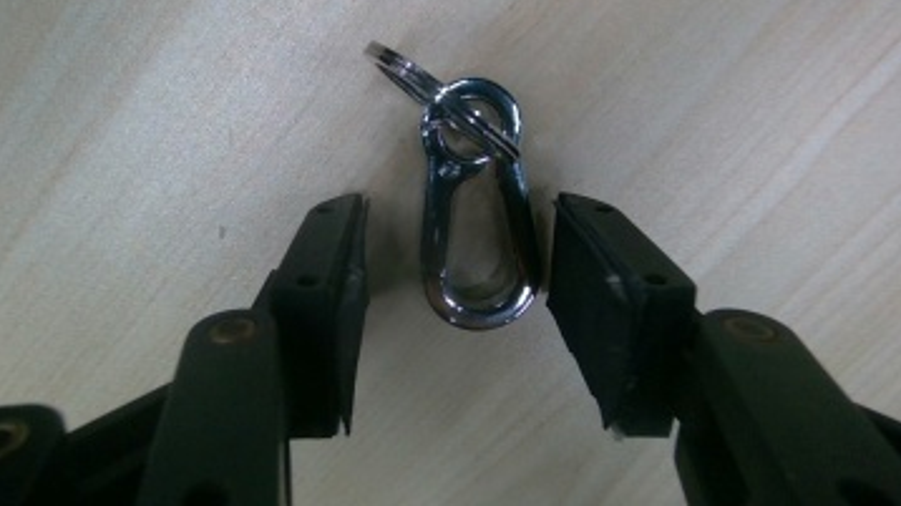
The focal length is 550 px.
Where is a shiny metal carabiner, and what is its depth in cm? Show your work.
Location: (476, 308)
Edges: (444, 84), (501, 324)
Span in pixels = sqrt((501 - 444)^2 + (324 - 84)^2) = 247 px
Physical span ≈ 4.5 cm
Depth = focal length * physical span / span in pixels = 550 * 4.5 / 247 = 10.0 cm
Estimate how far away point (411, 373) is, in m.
0.117
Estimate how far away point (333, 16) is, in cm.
9.9
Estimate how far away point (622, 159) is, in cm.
10.9
